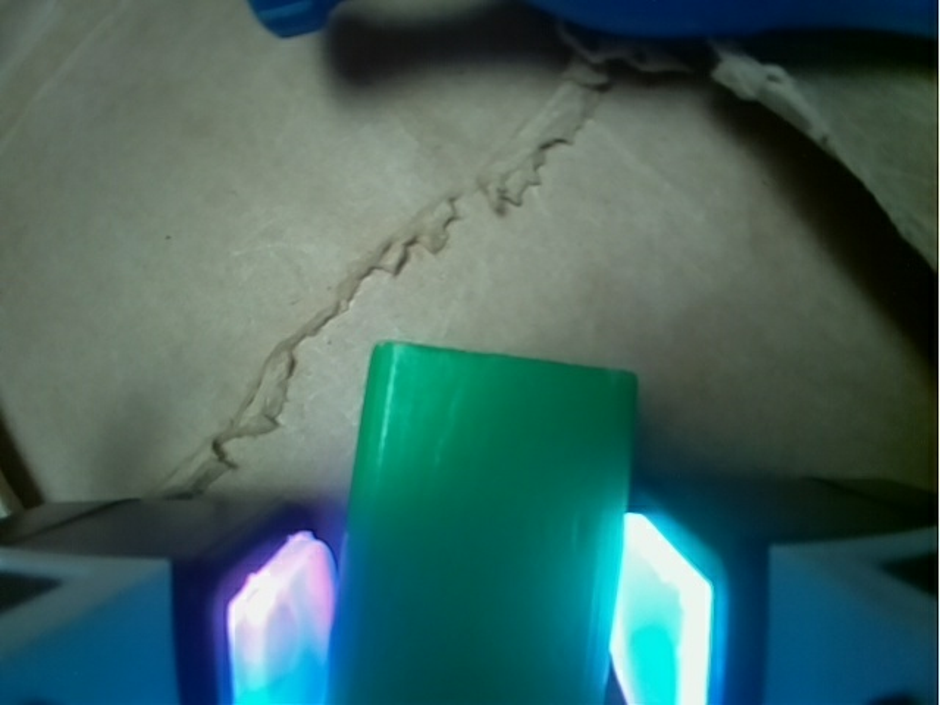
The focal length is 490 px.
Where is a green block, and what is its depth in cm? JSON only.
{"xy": [481, 564], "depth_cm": 5.1}
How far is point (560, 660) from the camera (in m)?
0.050
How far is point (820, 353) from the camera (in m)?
0.063
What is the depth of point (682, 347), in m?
0.065
